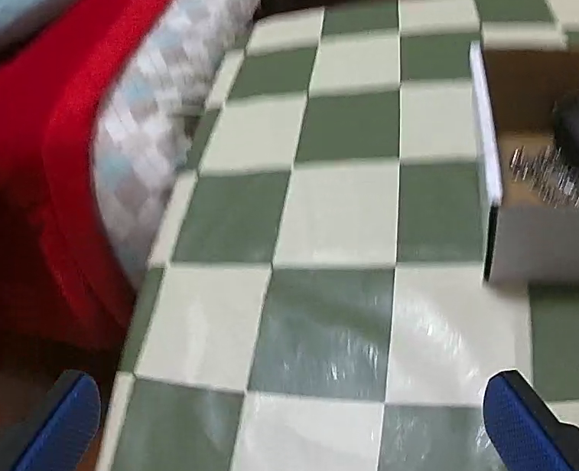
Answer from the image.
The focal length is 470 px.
depth gap pixel <515, 263> vs pixel <525, 432> - 0.135m
measured distance pixel <531, 209> to pixel <405, 305> - 0.093m
greater camera distance (pixel <268, 1>, pixel <531, 209>) - pixel <268, 1>
camera range to pixel <310, 363> - 0.248m
